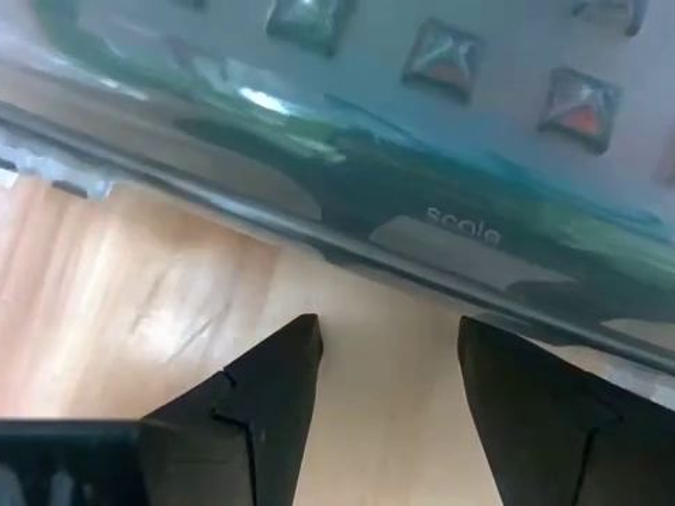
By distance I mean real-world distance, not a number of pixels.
Point 308,314 to point 73,221, how far?

Approximately 2.3 inches.

What is the distance between point 530,412 and point 194,218, measured point to point?

It comes to 3.1 inches.

How far away from the viewer does point 89,277 sit?

I'd estimate 4.1 inches.

Could you check if point 73,221 is closer to the camera than 9 inches?

yes

Point 194,218 closer than 2 inches to the lens?

no

Find out if point 530,412 is farther than 7 inches from the camera

no

Distance of point 474,484 from the lens?

3.9 inches.

